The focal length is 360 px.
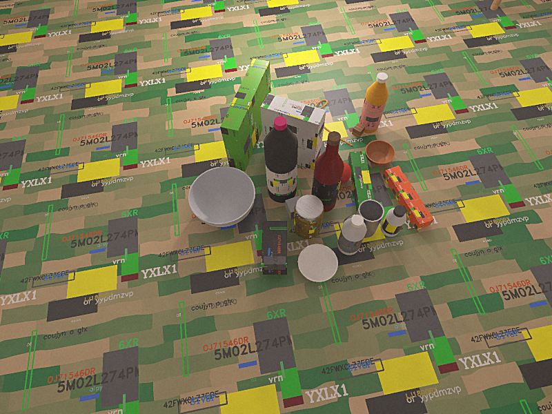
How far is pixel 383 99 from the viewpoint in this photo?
43.26 inches

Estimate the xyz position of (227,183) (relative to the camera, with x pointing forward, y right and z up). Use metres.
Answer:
(1.115, -0.149, 0.071)

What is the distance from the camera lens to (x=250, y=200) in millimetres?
1076

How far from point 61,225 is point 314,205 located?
75.9 centimetres

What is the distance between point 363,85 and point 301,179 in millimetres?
472

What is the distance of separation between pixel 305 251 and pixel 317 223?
9.5 cm

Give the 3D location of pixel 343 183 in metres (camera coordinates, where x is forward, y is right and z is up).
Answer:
(1.105, 0.206, 0.072)

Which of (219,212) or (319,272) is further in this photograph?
(219,212)

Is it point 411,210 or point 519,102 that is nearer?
point 411,210

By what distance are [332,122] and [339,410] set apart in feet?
2.848

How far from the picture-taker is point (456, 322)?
924 mm

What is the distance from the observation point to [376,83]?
107.8 cm

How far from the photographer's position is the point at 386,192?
1.115 m

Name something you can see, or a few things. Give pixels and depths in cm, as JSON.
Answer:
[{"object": "bowl", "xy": [317, 263], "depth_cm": 100.6}, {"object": "bottle", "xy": [374, 104], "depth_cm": 111.5}, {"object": "jar", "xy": [308, 216], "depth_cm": 93.8}]

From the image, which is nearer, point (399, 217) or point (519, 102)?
point (399, 217)

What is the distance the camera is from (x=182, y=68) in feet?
4.618

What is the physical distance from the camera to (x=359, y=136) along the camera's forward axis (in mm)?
1215

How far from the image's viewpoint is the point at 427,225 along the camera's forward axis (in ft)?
3.457
